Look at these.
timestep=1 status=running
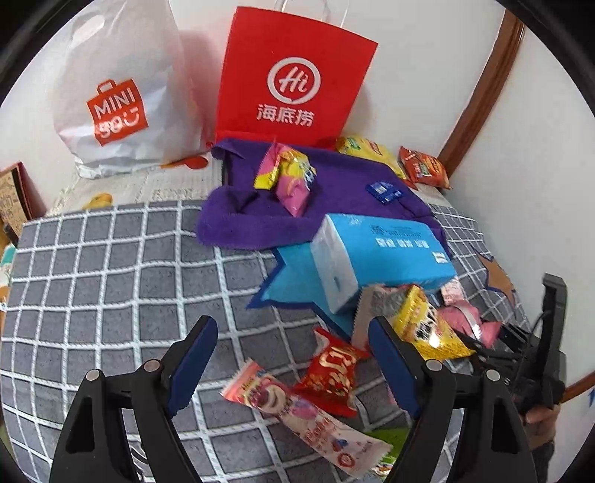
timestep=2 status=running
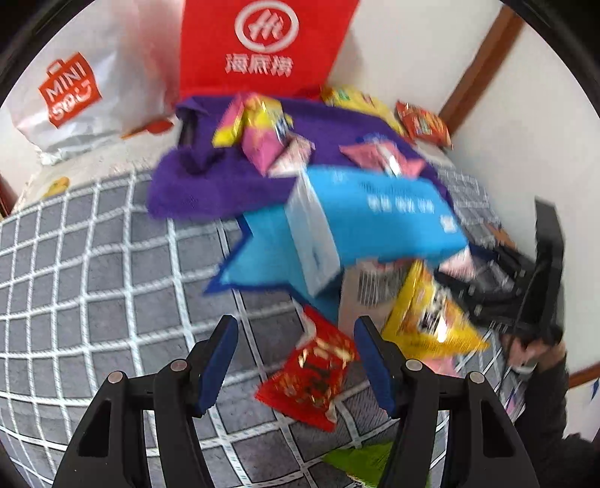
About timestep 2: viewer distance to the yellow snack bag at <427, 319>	136 millimetres
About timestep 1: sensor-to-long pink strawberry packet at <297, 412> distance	127 millimetres
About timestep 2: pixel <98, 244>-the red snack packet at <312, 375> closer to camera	the red snack packet at <312, 375>
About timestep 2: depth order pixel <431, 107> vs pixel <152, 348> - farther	pixel <431, 107>
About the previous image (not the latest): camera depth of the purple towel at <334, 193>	349 millimetres
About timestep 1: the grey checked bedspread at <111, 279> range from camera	170 millimetres
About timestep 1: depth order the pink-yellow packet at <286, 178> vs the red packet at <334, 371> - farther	the pink-yellow packet
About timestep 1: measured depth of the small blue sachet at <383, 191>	375 millimetres
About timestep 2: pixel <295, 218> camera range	189 millimetres
